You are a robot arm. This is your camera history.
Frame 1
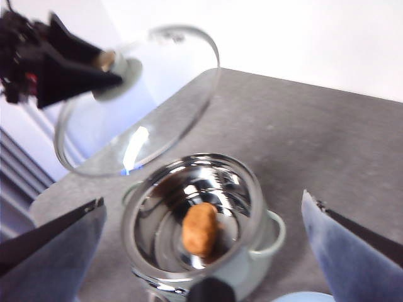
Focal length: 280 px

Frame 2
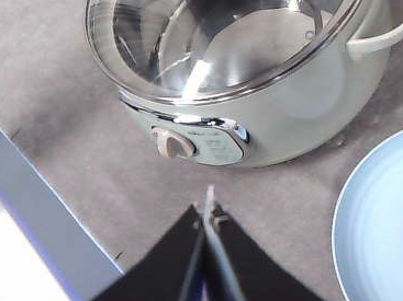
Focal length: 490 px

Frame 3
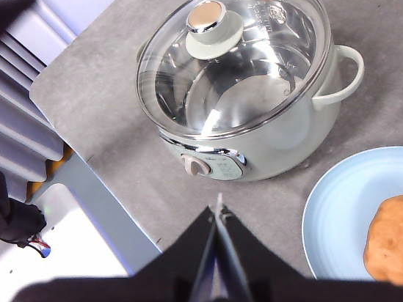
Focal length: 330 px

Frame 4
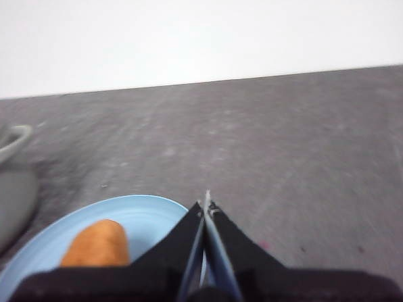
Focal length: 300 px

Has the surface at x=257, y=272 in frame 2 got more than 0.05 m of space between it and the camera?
Yes.
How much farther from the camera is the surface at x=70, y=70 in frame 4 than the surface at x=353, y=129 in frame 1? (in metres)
0.188 m.
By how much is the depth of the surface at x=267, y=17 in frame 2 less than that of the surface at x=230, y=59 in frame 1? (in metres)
0.499 m.
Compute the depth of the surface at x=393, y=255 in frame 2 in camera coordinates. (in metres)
About 0.378 m.
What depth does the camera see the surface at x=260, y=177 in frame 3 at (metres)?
About 0.411 m.
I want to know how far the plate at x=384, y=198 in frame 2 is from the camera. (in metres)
About 0.395 m.
